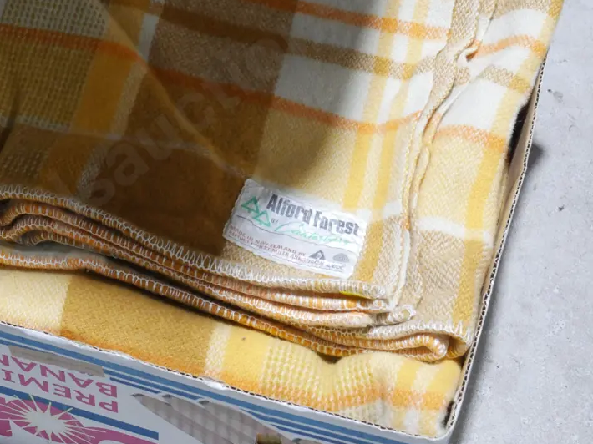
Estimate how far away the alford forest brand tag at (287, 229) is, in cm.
95.8
